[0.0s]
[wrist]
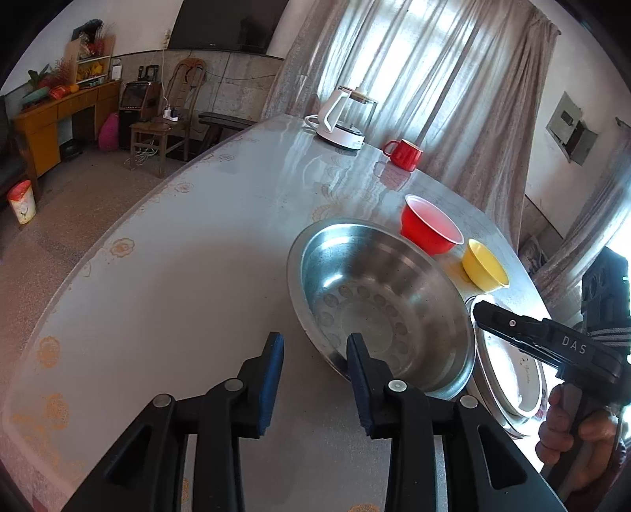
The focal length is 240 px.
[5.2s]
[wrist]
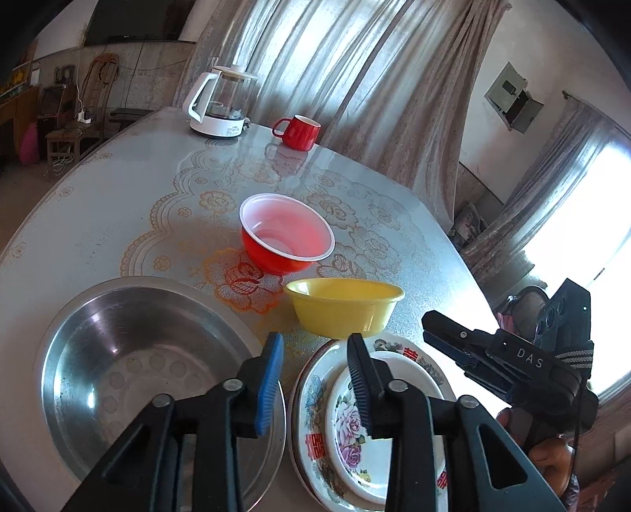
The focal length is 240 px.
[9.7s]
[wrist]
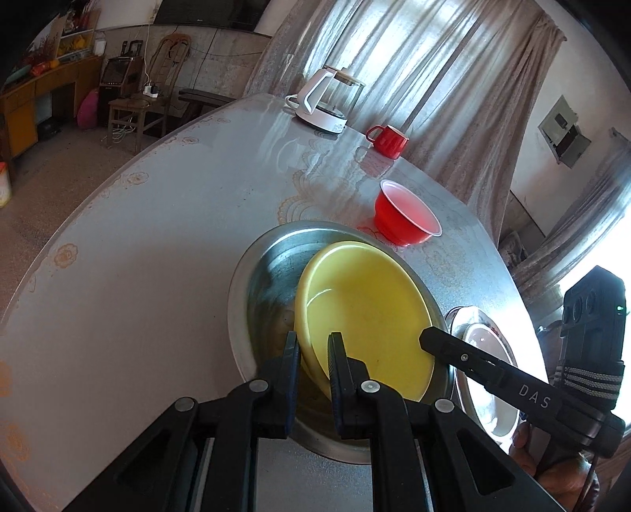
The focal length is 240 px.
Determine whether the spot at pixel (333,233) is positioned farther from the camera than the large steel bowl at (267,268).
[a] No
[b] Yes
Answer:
[b]
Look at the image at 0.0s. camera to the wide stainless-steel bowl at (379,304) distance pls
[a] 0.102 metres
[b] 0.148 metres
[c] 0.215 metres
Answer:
[c]
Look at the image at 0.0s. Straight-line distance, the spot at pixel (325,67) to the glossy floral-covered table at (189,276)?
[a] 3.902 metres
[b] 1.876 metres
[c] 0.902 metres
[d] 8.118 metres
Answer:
[b]
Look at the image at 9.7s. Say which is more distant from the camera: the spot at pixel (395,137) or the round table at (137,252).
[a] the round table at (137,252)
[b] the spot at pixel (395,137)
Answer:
[b]
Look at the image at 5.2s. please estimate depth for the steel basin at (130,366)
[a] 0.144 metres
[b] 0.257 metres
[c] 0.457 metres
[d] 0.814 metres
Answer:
[a]
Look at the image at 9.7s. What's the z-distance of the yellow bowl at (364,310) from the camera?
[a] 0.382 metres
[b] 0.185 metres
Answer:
[b]
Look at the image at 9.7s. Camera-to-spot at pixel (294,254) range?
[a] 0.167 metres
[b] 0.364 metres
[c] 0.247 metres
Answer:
[a]
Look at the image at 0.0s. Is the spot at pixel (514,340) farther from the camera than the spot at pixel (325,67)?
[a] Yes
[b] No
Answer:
[b]
